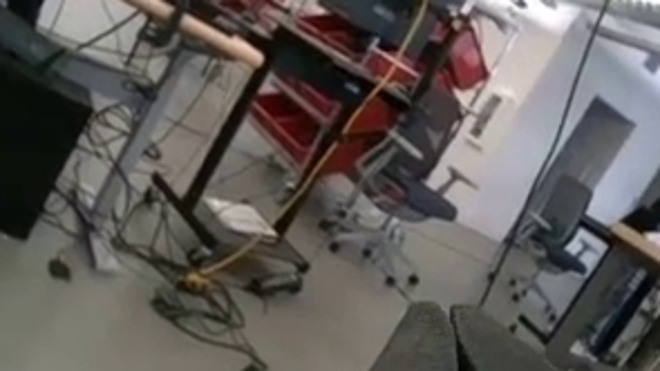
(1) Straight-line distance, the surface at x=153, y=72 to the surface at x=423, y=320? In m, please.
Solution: approximately 2.50 meters
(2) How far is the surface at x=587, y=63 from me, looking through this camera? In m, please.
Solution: approximately 4.54 meters
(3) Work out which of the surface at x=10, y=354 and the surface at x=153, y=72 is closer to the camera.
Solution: the surface at x=10, y=354
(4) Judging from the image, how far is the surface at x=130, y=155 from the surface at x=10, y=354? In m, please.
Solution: approximately 0.90 meters
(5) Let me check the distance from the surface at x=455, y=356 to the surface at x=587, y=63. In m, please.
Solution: approximately 4.82 meters
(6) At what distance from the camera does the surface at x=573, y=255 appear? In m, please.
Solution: approximately 4.58 meters
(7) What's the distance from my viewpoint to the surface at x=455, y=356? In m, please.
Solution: approximately 0.08 meters
